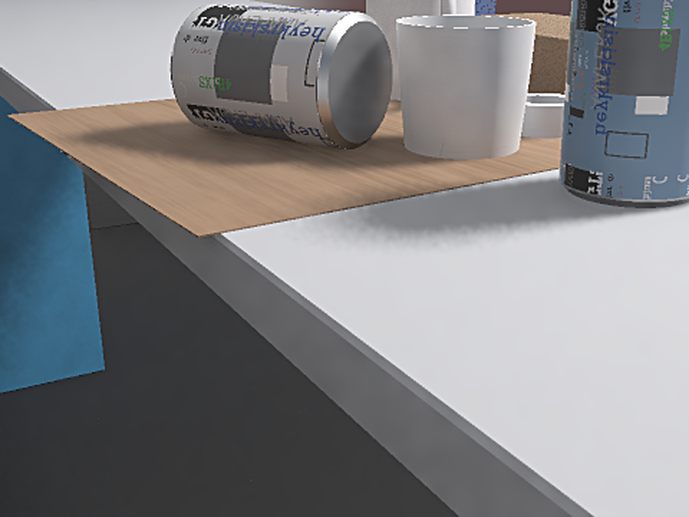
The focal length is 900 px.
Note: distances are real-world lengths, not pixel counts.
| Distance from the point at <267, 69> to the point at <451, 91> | 0.098m |
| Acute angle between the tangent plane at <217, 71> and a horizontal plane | 82 deg |
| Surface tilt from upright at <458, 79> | 4 deg |
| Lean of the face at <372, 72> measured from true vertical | 0 deg |
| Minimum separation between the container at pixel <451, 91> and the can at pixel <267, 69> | 0.007m |
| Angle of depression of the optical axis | 20 deg |
